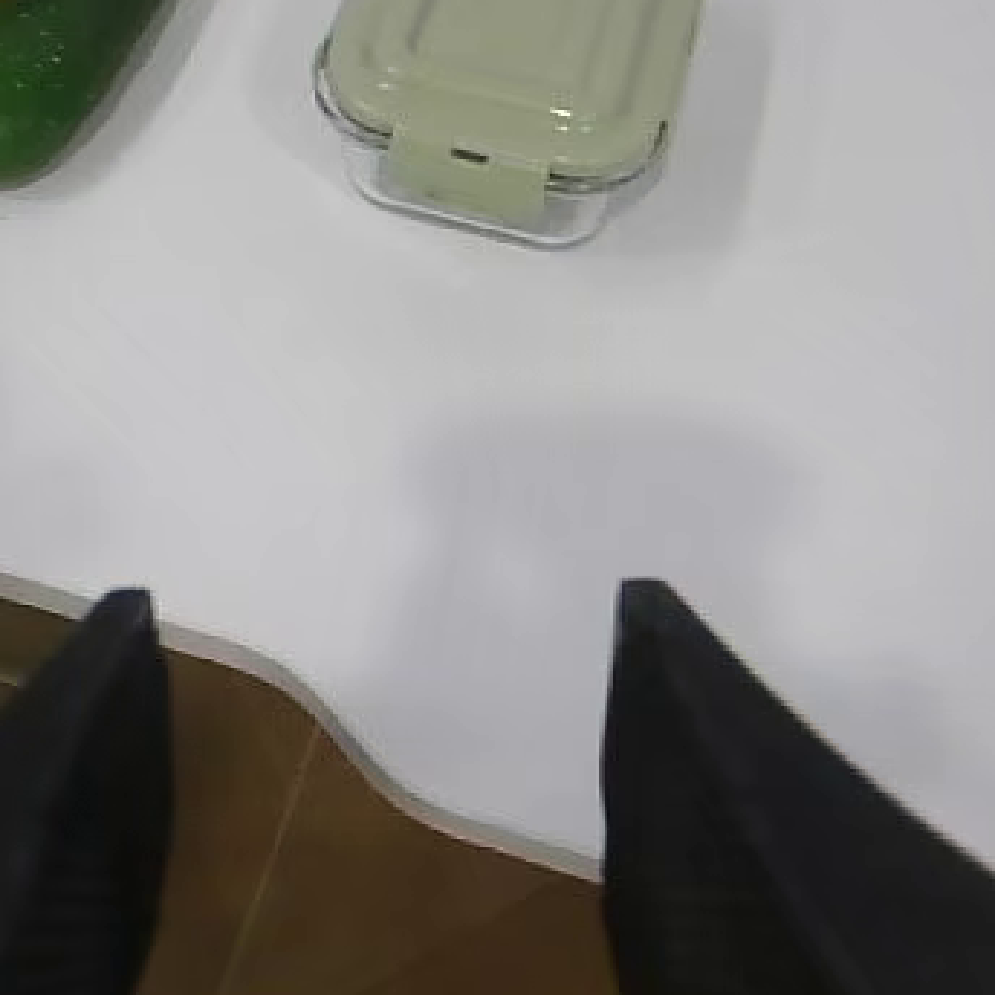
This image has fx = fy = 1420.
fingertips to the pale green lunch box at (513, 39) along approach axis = 33.7 cm
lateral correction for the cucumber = left
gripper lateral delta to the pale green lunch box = right: 4.7 cm
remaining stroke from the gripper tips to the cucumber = 35.0 cm
